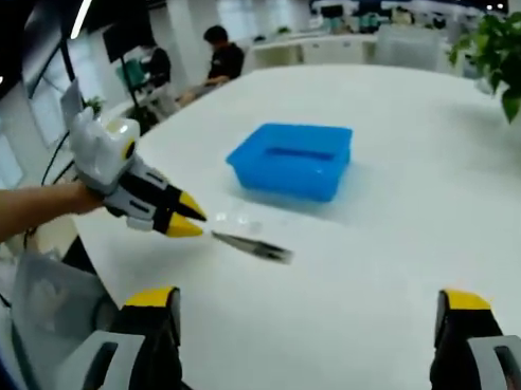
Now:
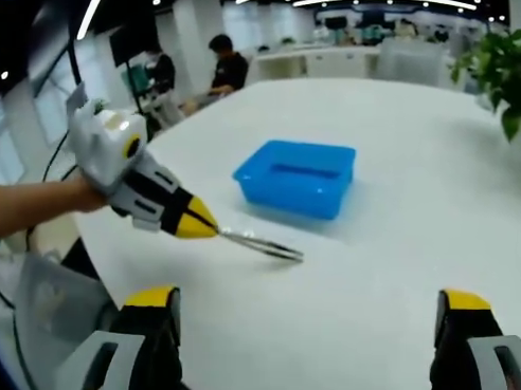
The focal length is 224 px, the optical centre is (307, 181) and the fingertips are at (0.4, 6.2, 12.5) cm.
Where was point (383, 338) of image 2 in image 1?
[383, 329]
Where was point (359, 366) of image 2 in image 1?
[359, 358]
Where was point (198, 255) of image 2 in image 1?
[191, 249]
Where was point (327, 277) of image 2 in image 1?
[324, 263]
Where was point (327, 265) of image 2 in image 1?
[324, 251]
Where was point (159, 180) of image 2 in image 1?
[151, 179]
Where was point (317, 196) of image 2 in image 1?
[313, 178]
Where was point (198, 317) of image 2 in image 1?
[194, 312]
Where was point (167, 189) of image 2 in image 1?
[159, 187]
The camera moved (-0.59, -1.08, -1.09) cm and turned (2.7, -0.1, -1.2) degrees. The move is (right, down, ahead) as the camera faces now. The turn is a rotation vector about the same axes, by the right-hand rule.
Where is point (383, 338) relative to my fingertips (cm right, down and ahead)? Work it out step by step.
Same point in image 1: (383, 329)
Lens distortion: too large to triangulate
Depth by eye ≈ 17.6 cm
Right of the camera ≈ 7.7 cm
Down from the camera ≈ 15.9 cm
Offset = (right, down, depth) - fingertips = (7.7, 15.9, 17.6) - (0.4, 6.2, 12.5) = (7.3, 9.7, 5.1) cm
Between the fingers? no
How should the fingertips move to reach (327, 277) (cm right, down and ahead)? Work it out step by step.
Same point in image 1: (324, 263)
Lens distortion: small
Without the rotation = (324, 263) rotated by (-2.7, 0.1, 1.2) degrees = (323, 276)
Shift in x = 323 - 327 = -4 px, too small to triangulate
Depth by eye ≈ 24.5 cm
Right of the camera ≈ 2.4 cm
Down from the camera ≈ 11.3 cm
Offset = (right, down, depth) - fingertips = (2.4, 11.3, 24.5) - (0.4, 6.2, 12.5) = (2.0, 5.1, 12.0) cm
Between the fingers? no
